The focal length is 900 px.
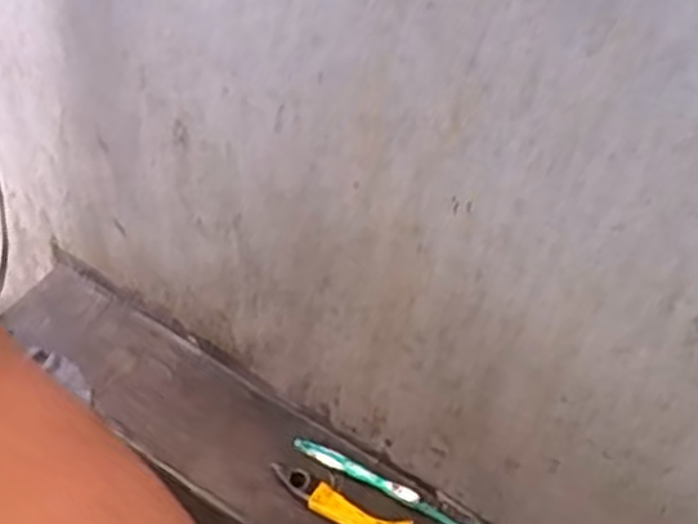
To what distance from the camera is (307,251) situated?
60.8 centimetres

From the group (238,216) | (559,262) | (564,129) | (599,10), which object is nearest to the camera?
(599,10)

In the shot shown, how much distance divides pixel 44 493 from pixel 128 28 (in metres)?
0.36

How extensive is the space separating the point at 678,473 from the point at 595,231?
173 millimetres

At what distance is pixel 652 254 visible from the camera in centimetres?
45.5

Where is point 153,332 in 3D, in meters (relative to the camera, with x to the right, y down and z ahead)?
(-0.174, 0.063, 0.799)

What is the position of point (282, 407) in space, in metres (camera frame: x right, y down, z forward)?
(-0.056, 0.122, 0.753)

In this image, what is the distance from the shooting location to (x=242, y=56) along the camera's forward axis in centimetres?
51.9

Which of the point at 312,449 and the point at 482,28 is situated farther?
the point at 312,449

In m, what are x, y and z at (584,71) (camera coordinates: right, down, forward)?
(0.103, -0.083, 0.408)

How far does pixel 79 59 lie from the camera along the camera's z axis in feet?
2.00

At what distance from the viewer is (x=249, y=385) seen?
0.76m

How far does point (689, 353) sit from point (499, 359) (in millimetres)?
123

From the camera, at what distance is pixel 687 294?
1.505 ft

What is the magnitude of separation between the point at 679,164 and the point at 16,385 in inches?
11.70

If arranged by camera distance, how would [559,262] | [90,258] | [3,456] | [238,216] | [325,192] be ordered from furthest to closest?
[90,258], [238,216], [325,192], [559,262], [3,456]

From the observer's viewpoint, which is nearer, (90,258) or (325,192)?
(325,192)

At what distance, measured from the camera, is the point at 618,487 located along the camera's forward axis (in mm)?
579

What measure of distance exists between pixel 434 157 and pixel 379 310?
0.15 metres

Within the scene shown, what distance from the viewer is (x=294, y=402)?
2.436ft

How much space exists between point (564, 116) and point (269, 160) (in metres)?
0.20

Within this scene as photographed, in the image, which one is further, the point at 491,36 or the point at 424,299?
the point at 424,299

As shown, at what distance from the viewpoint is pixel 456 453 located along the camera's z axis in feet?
2.19
